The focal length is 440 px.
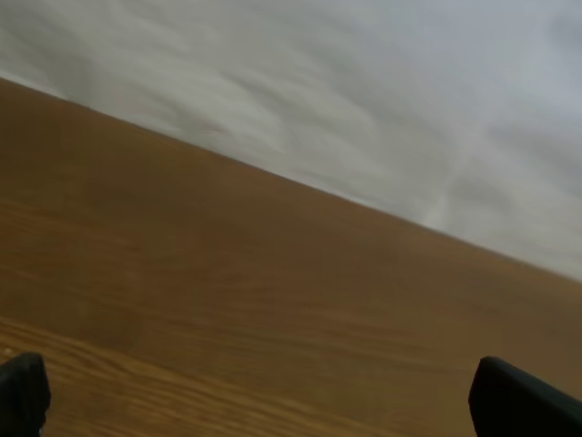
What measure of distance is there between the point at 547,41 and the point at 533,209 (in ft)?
0.773

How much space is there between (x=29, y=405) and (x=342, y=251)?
0.450 metres

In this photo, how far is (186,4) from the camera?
541mm

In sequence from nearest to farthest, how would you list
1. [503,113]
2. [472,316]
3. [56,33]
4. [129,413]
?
1. [129,413]
2. [472,316]
3. [56,33]
4. [503,113]

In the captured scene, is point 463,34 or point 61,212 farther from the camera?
point 463,34

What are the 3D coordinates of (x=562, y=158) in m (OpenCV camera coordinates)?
(0.372, -0.083, 0.636)

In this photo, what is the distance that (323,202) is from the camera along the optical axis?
624 millimetres

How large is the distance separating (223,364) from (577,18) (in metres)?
0.570

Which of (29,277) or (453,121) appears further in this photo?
(453,121)

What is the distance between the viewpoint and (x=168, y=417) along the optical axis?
0.264 m

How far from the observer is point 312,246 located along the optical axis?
1.675ft

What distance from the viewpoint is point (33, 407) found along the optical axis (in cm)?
8.9

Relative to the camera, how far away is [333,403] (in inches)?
12.79

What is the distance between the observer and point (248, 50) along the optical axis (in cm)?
57.0

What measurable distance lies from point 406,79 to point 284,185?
0.695 ft

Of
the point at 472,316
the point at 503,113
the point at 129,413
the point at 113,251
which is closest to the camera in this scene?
the point at 129,413

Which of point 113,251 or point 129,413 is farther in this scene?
point 113,251

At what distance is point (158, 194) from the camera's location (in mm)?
478

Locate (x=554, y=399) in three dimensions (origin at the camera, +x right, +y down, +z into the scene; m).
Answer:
(0.044, 0.030, 0.076)

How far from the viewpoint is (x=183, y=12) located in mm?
546

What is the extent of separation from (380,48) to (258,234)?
0.289 metres

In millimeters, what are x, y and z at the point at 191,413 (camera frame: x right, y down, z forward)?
(-63, 124, 273)

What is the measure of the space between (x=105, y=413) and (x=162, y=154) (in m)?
0.378
